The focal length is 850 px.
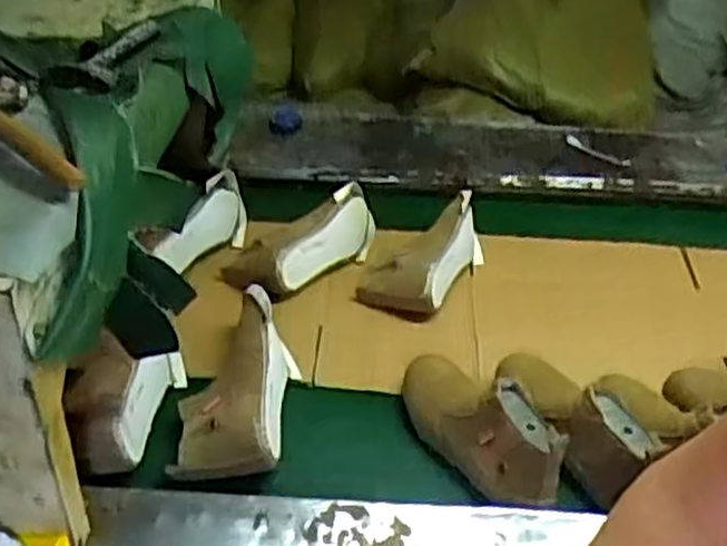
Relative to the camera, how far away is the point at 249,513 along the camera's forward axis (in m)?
0.908

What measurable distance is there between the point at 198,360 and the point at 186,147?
0.326 metres

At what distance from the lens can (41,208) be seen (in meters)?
0.766

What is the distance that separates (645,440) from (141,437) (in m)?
0.592

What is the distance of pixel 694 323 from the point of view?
1357 mm

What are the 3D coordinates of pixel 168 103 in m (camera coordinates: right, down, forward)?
(-0.263, -0.229, 1.138)

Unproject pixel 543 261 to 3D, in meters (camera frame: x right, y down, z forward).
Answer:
(0.301, -0.019, 1.417)

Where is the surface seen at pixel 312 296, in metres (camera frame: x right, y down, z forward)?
(-0.078, 0.037, 1.289)

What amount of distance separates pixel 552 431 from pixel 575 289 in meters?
0.502

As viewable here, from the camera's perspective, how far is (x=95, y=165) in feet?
2.711

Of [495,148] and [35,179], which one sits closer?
[35,179]

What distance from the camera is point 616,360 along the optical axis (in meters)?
1.313

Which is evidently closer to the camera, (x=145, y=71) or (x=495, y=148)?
(x=145, y=71)

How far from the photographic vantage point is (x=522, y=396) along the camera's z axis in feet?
3.287

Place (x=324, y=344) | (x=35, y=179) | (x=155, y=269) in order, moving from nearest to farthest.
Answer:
(x=35, y=179) → (x=155, y=269) → (x=324, y=344)

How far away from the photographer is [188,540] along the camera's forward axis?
2.911 feet

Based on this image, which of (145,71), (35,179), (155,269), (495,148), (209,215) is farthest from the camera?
(495,148)

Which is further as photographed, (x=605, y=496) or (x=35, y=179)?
(x=605, y=496)

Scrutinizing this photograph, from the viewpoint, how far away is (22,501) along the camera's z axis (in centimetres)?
80.0

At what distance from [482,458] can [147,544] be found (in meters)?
0.397

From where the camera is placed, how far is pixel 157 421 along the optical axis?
42.16 inches

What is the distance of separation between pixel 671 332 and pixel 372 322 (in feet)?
1.576

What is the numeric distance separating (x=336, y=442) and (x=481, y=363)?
344 millimetres
